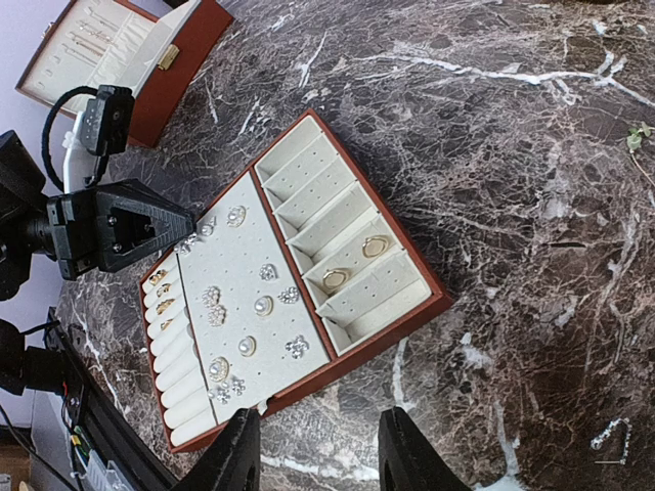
Point [309, 347] lies at roughly 7 in from the camera.
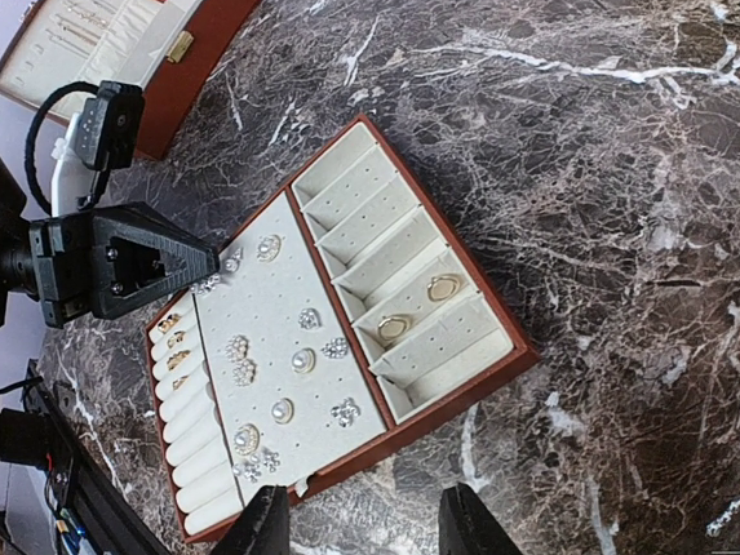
Point [479, 76] lies at roughly 9 in from the camera.
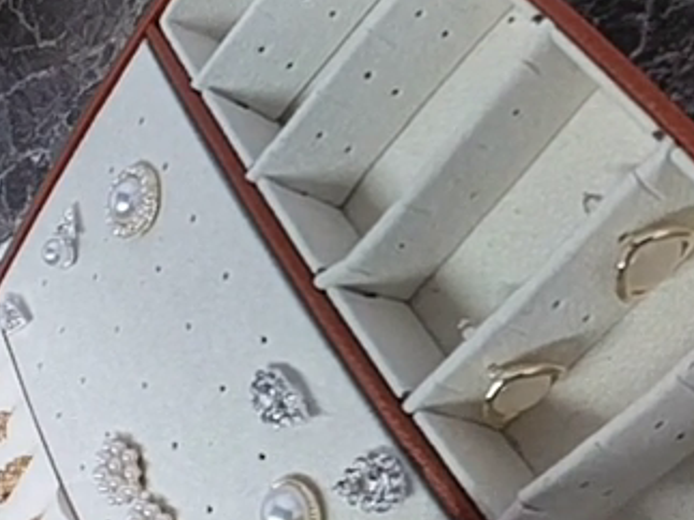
Point [536, 246] lies at roughly 4 in from the camera.
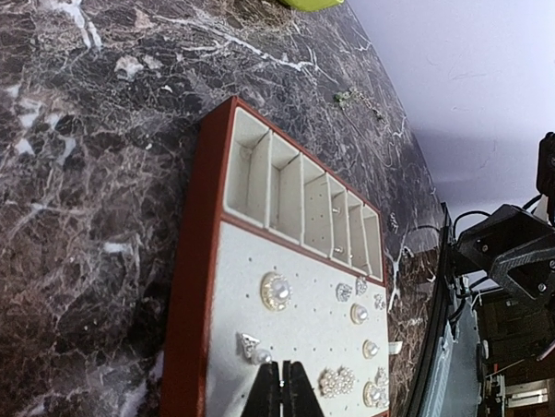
Point [445, 184] lies at roughly 27 in from the camera.
